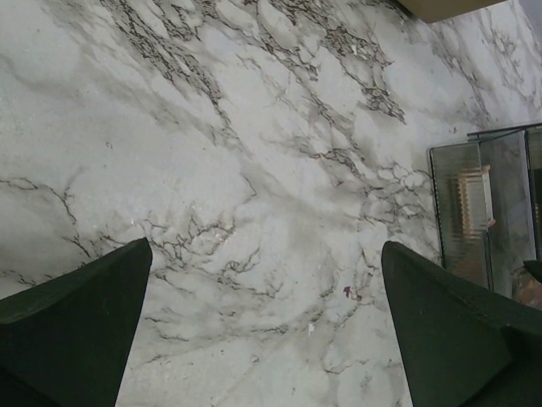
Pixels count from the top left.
1. Guess how far pixel column 533, row 161 is from the lens. Measure in cm.
41.4 cm
2. Guess how far pixel column 281, row 387 is from the lens. Measure in cm.
26.5 cm
3. Guess how far pixel column 259, row 339 is from the lens. Measure in cm.
25.4 cm
4. Guess how far pixel column 68, row 292 is from the lens. Measure in cm.
9.5 cm
5. Guess how far pixel column 384, row 291 is from the lens. Measure in cm.
34.1 cm
6. Guess how far pixel column 347, row 205 is from the lens. Measure in cm.
31.1 cm
7. What depth would a depth sensor at the camera report for pixel column 351, row 138? Measure in cm.
31.6 cm
8. Give the 3D distance separating pixel column 68, row 292 and pixel column 533, row 161. Measure in cm.
46.7 cm
